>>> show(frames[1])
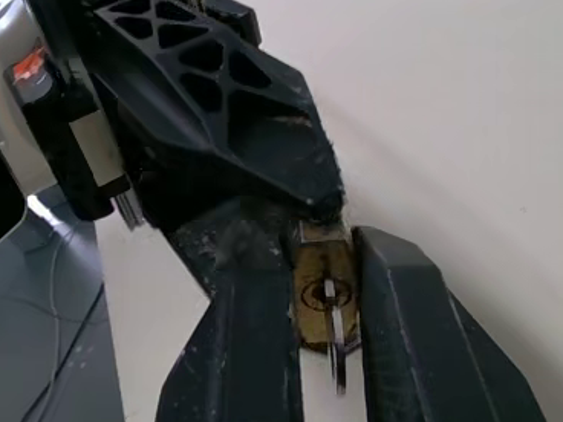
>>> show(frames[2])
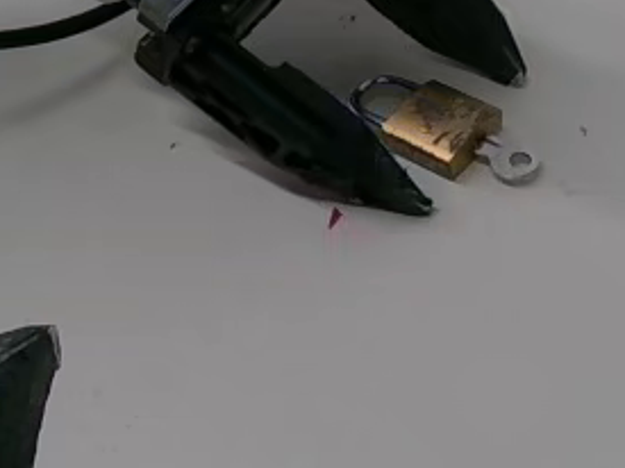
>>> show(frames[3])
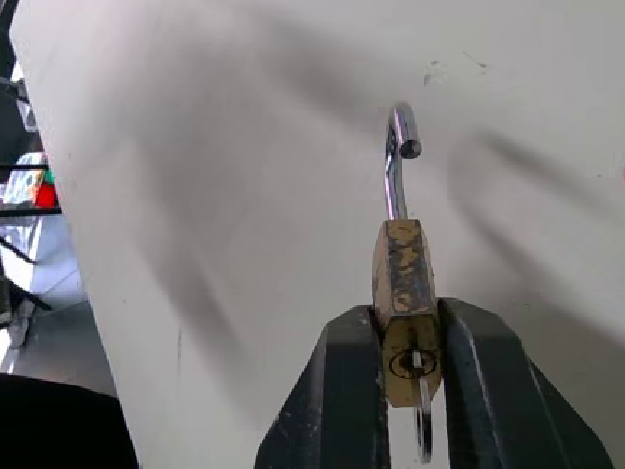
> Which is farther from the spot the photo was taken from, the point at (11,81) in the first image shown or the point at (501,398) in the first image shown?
the point at (11,81) in the first image shown
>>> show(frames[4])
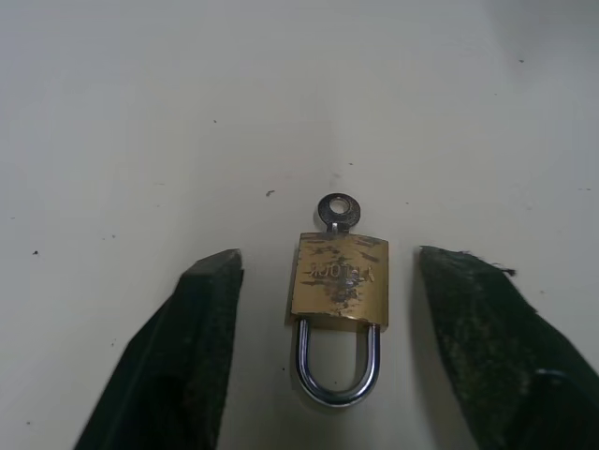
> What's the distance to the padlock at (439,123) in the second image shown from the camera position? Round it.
10 inches
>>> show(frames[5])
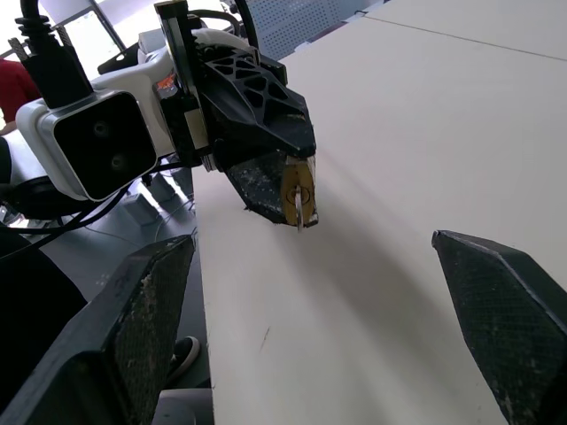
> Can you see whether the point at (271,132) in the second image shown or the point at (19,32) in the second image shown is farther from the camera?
the point at (19,32) in the second image shown
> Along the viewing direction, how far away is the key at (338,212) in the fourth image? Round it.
4 inches
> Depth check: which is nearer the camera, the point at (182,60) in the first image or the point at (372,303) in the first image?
the point at (372,303) in the first image
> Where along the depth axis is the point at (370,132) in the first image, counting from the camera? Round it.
13 inches
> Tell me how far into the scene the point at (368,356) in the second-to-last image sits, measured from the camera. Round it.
4 inches
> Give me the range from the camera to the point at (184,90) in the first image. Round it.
4 inches
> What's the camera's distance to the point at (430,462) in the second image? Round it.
7 inches
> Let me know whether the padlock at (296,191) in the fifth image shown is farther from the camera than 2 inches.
yes
